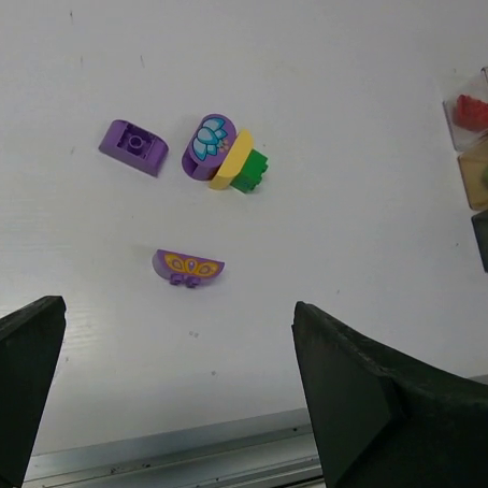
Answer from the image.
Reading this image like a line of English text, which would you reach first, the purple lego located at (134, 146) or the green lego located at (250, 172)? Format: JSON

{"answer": "the purple lego"}

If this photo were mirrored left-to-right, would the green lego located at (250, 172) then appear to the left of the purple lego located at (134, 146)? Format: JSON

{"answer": "yes"}

